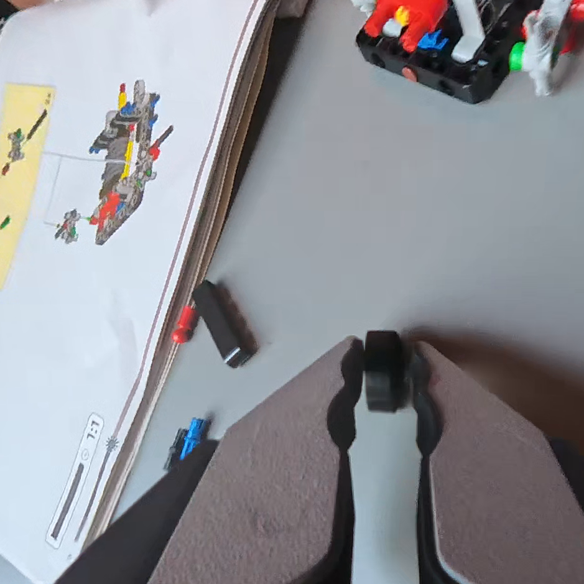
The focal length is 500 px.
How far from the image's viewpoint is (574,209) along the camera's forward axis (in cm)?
13.8

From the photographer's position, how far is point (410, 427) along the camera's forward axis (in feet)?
0.47

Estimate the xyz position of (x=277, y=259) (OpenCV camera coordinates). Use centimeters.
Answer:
(-0.2, -0.9, 19.8)

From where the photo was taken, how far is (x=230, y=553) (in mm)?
70

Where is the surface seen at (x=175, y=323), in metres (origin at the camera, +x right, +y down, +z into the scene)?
(-0.043, 0.016, 0.213)

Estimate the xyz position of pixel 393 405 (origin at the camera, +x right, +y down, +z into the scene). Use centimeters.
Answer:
(3.1, 3.5, 14.2)

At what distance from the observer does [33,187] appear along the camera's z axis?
11.96 inches

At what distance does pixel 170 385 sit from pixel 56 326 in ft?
0.25

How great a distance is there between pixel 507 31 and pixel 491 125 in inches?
1.03

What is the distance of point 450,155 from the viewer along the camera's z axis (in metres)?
0.17

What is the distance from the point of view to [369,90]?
20.1 cm

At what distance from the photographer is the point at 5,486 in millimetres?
239

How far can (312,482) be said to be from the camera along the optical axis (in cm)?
8.2

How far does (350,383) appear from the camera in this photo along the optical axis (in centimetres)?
11.5
